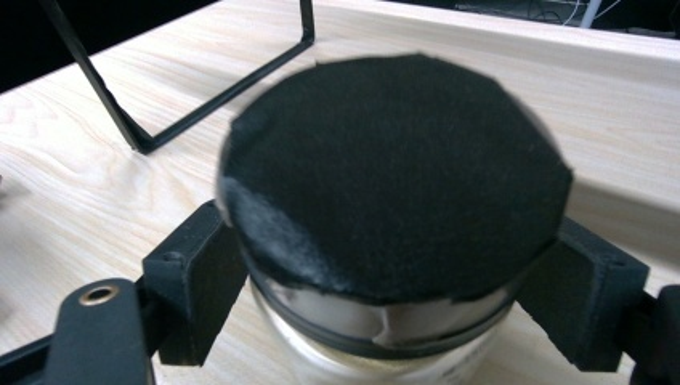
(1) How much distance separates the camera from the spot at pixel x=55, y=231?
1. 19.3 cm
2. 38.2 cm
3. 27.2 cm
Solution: 1
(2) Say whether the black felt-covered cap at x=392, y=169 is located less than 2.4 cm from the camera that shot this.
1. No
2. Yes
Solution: 1
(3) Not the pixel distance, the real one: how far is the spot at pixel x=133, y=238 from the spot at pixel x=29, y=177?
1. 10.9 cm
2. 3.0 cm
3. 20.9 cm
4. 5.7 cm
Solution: 1
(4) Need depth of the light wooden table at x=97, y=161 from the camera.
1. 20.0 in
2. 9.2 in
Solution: 2
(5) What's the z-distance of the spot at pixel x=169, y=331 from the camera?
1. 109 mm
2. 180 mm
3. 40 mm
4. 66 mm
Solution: 4
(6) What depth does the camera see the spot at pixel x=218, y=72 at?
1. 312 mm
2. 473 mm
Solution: 1
